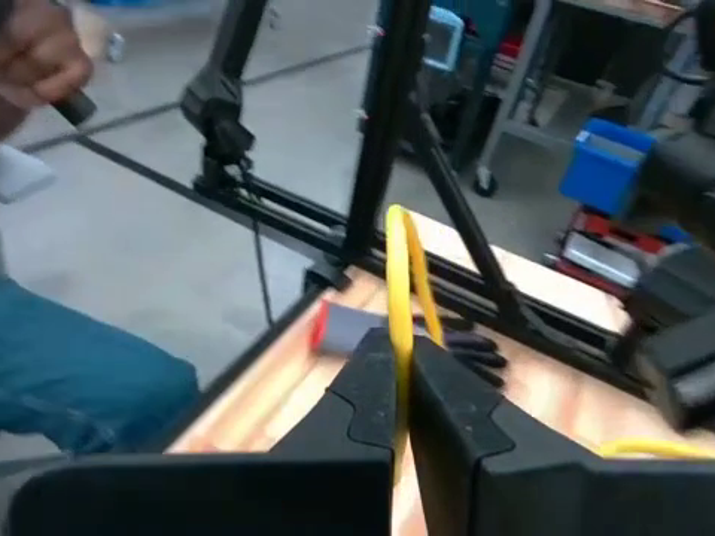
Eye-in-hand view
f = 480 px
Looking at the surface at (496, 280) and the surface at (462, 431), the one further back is the surface at (496, 280).
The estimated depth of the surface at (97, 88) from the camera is 2.83 metres.
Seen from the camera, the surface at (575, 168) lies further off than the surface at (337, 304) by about 1.29 metres.
